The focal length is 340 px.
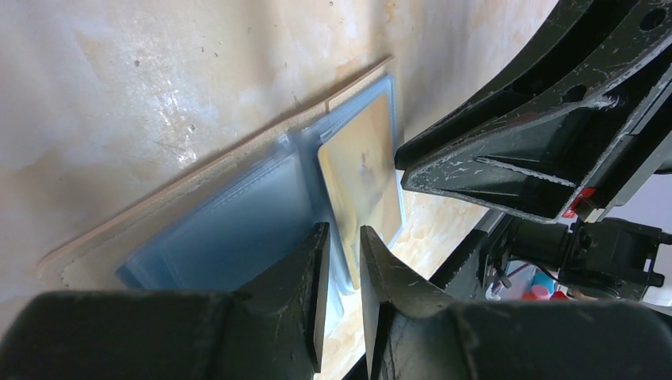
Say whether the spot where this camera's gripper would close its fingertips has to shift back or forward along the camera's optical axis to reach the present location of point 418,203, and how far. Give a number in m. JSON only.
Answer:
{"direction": "forward", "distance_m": 0.088}

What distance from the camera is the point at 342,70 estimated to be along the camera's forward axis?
0.146 metres

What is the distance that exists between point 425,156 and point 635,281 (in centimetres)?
31.9

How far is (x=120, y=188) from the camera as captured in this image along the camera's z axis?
9.2 cm

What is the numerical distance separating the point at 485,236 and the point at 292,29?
0.347 m

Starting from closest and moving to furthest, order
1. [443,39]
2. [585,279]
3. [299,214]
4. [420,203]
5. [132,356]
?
[132,356], [299,214], [443,39], [420,203], [585,279]

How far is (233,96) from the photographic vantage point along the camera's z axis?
0.110 meters

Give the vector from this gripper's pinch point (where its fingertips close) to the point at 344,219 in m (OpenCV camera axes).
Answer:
(0.001, -0.005, 0.017)

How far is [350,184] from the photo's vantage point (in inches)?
6.48

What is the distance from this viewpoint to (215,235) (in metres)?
0.118

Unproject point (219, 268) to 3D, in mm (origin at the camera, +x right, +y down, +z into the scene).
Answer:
(-44, 28, 122)

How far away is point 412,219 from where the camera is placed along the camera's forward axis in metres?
0.236

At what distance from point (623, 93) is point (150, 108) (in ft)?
0.572

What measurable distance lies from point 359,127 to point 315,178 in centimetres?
3.4

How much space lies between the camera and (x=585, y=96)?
0.136 m

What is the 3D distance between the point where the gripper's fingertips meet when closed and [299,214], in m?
0.020

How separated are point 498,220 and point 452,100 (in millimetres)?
238

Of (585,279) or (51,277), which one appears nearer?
(51,277)

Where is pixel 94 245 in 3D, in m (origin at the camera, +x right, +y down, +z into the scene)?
(-0.066, 0.015, 0.090)

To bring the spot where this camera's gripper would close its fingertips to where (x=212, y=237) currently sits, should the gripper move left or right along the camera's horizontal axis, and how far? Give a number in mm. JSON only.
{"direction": "left", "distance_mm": 44}

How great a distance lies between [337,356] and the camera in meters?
0.206

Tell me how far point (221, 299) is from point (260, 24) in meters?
0.098

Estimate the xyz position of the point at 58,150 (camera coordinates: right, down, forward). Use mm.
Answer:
(-67, -9, 80)

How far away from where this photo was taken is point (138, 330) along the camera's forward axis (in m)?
0.031

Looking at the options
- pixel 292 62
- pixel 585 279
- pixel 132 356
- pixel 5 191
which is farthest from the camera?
pixel 585 279

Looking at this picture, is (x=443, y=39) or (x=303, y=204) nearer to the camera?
(x=303, y=204)

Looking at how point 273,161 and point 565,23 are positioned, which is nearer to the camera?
point 273,161
